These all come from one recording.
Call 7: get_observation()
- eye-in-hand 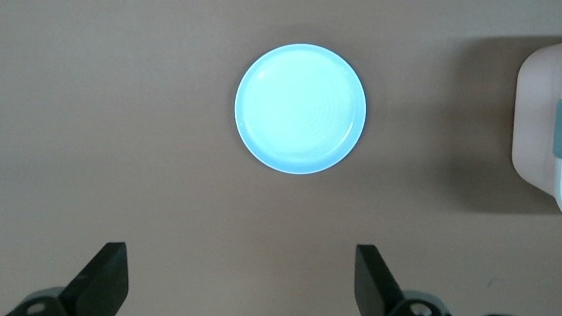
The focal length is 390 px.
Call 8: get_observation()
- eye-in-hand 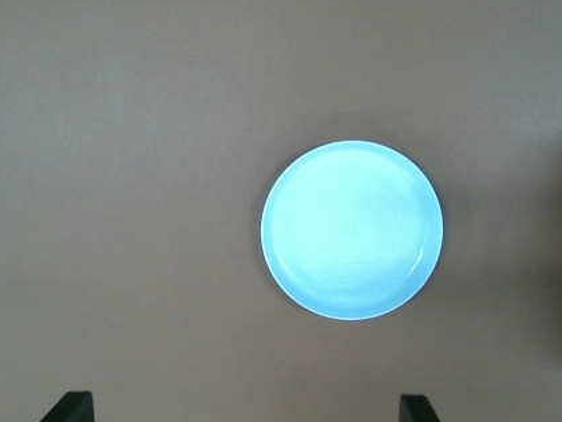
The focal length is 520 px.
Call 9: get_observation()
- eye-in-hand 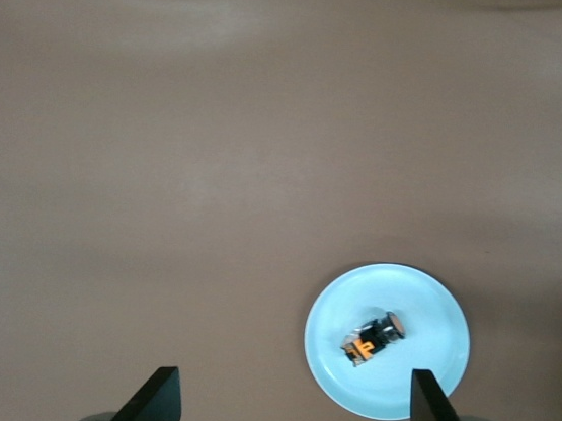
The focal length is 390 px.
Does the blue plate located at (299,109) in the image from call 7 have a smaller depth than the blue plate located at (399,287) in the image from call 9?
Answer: no
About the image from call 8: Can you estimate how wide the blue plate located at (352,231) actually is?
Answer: 185 mm
